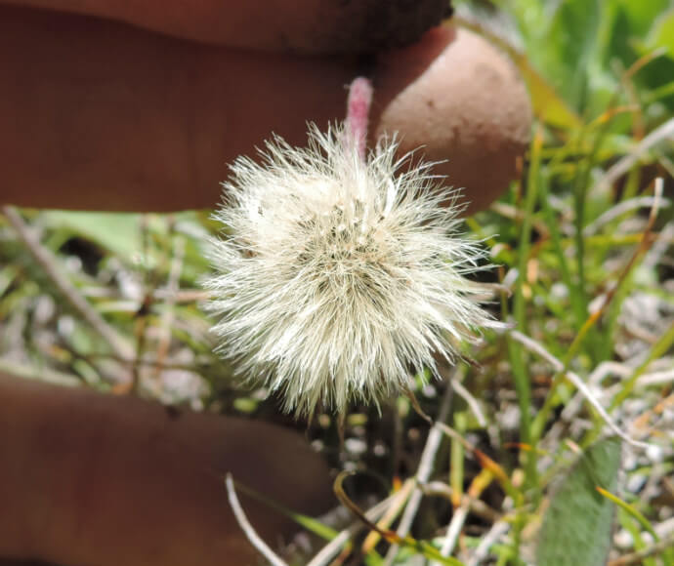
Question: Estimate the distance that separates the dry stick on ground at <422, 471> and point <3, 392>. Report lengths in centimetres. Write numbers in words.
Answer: Five centimetres.

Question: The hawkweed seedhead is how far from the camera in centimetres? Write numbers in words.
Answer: Ten centimetres.

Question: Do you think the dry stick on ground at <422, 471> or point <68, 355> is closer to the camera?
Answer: The dry stick on ground at <422, 471>.

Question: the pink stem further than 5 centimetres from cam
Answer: Yes.

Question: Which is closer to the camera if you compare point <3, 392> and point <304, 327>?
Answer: Point <304, 327>.

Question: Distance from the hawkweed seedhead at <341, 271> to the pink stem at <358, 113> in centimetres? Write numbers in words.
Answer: Two centimetres.

